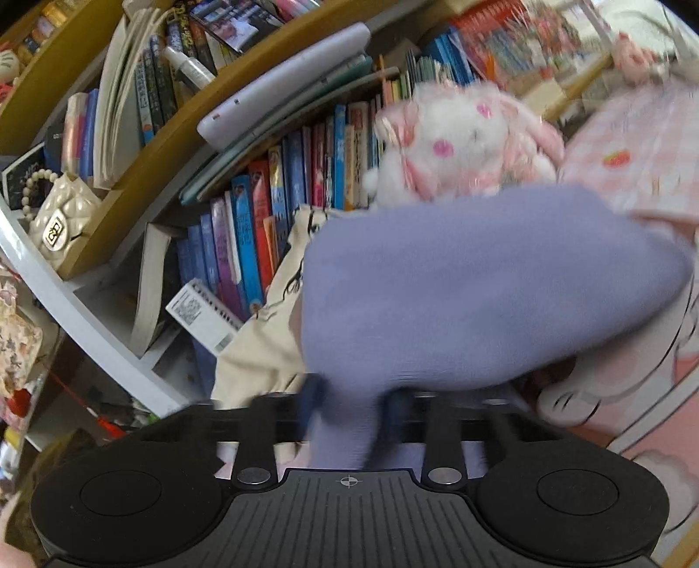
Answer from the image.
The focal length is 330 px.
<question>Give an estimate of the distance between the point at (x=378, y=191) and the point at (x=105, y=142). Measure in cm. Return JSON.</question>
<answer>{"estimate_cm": 28.6}</answer>
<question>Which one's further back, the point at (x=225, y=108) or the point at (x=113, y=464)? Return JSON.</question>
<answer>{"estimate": "point at (x=225, y=108)"}</answer>
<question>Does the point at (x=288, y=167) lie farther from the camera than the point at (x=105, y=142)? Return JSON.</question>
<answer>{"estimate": true}</answer>
